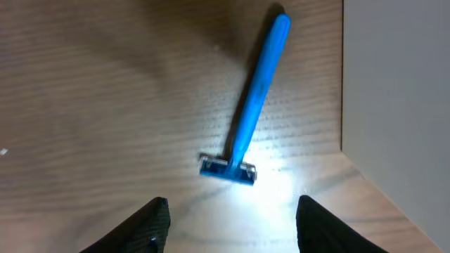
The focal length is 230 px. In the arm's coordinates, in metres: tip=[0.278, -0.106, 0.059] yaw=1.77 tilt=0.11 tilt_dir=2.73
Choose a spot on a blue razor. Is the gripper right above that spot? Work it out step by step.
Blue razor: pixel (232, 169)
Going straight down, the gripper lands at: (219, 139)
Gap right in the picture ~ 0.009 m
Gap up in the picture ~ -0.017 m
Picture right, in the arm's axes = (cos(yaw), sin(yaw)) = (cos(1.77), sin(1.77)) = (-0.198, 0.980)
Picture up, in the arm's axes = (-sin(yaw), cos(yaw)) = (-0.980, -0.198)
Move = gap right * picture right + gap up * picture up = 0.009 * (-0.198, 0.980) + (-0.017) * (-0.980, -0.198) = (0.015, 0.012) m
Target = tip + move = (0.278, -0.106) + (0.015, 0.012) = (0.293, -0.094) m
Length of the move = sqrt(0.015**2 + 0.012**2) = 0.019 m
Lined up (within 0.02 m)? 0.019 < 0.02, so yes
